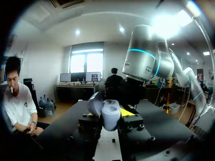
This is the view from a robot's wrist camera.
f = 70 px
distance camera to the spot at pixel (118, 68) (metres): 2.84
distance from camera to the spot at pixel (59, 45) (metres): 2.19
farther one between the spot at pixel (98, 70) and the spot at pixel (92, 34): spot at pixel (98, 70)
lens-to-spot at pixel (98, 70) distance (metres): 2.88
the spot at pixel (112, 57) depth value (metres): 2.81
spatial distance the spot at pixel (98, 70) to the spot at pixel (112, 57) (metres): 0.78
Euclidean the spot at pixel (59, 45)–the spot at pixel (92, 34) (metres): 1.57
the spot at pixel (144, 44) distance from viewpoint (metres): 0.16
